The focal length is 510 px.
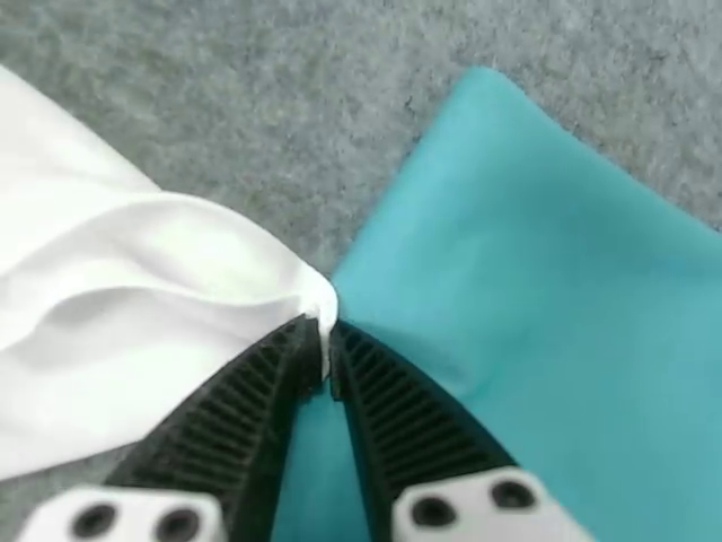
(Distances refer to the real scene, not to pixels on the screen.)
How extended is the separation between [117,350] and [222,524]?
54 millimetres

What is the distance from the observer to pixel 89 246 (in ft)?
0.345

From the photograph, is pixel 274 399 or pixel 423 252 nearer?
pixel 274 399

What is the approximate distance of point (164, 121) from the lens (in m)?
0.114

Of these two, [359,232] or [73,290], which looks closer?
[73,290]

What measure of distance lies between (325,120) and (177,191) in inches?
1.51

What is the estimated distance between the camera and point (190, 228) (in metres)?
0.112

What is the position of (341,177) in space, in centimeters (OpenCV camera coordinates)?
(-0.4, -2.1, 12.5)

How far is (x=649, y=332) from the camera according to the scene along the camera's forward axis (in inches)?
5.46

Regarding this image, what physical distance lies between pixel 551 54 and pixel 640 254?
0.057 meters

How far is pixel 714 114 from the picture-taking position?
152 millimetres

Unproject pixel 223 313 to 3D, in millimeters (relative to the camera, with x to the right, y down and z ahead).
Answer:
(-30, 11, 115)

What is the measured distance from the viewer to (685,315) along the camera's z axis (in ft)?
0.454

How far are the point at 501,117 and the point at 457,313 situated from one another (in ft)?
0.154

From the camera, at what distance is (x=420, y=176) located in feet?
0.393

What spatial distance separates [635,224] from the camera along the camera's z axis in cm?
12.9

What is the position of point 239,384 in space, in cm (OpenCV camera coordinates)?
(-2.2, 2.3, 9.9)

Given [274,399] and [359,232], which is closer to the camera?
[274,399]

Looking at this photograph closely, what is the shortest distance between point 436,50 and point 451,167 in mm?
33

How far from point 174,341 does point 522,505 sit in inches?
3.02

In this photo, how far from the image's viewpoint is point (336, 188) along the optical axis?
125 mm
